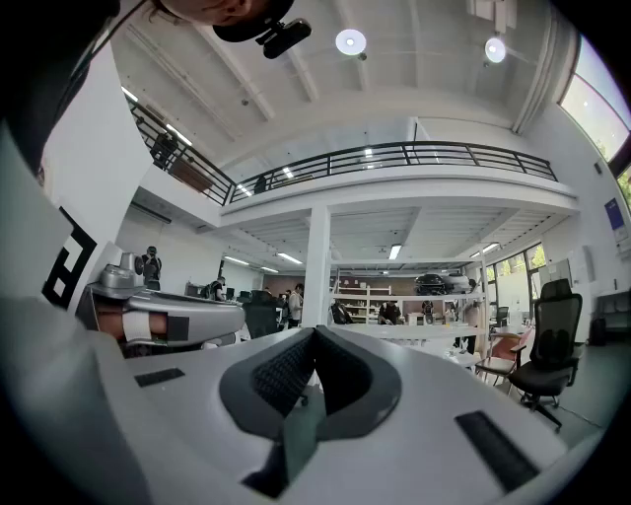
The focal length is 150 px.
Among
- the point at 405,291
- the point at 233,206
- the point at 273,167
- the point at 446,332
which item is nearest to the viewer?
the point at 446,332

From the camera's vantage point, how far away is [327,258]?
6.150 feet

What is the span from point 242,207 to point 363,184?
7.172 ft

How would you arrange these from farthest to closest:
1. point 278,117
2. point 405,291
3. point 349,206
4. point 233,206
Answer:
point 405,291 > point 278,117 > point 233,206 > point 349,206

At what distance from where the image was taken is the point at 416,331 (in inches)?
56.76

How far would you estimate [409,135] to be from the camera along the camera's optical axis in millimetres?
3077

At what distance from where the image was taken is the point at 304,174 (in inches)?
100.44

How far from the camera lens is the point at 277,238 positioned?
12.698 feet

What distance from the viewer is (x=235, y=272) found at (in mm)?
5577

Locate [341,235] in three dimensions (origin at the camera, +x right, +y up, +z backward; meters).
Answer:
(0.572, 0.424, -3.451)

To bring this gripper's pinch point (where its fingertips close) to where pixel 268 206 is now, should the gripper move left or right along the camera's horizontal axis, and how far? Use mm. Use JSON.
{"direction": "left", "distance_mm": 816}

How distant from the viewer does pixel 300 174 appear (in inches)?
106.18

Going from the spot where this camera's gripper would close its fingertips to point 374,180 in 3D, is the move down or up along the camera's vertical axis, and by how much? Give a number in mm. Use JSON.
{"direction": "up", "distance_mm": 1013}

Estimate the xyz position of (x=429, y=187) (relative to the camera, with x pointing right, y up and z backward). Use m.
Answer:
(1.417, 0.828, -1.543)

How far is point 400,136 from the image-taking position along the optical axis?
3.294 metres

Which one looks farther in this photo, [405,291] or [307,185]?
[405,291]

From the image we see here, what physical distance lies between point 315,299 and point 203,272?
3660mm

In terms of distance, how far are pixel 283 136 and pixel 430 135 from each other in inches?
134.91

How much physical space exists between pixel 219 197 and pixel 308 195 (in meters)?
2.560

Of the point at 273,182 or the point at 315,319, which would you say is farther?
the point at 273,182

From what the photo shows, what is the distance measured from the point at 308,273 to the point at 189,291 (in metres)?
3.529

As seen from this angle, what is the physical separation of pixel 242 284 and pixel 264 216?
4350 mm

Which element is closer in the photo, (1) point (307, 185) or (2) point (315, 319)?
(2) point (315, 319)

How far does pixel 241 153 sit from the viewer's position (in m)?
3.729

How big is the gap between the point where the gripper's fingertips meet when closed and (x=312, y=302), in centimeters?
168.6

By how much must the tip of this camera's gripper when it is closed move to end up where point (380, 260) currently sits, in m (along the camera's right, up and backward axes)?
(0.739, -0.035, -1.558)

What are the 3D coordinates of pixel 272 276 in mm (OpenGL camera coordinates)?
(-1768, -926, -5761)
